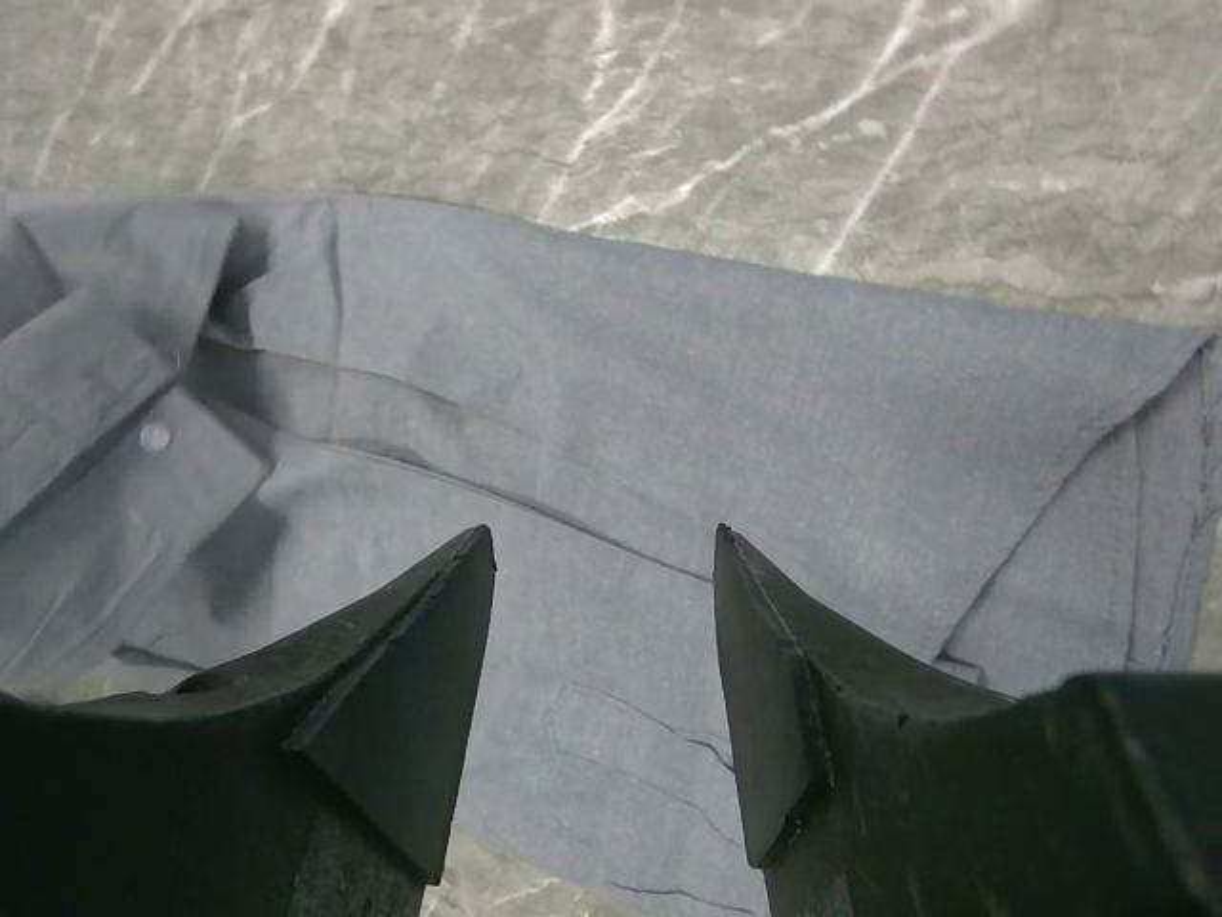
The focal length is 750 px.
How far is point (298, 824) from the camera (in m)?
0.06
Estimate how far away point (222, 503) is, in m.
0.33
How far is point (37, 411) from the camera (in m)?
0.30
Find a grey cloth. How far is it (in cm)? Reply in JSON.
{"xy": [982, 478], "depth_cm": 23.3}
